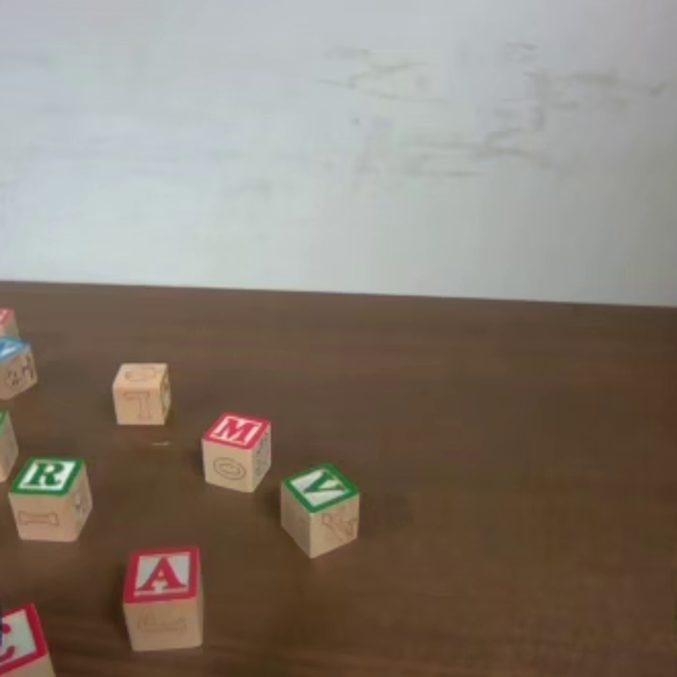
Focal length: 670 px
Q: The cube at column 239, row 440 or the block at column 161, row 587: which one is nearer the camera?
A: Pretty sure it's the block.
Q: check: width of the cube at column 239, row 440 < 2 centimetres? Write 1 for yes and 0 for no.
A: 0
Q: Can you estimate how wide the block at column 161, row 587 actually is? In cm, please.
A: Maybe 3.2 centimetres.
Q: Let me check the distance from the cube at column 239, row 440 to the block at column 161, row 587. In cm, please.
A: They're about 10.7 centimetres apart.
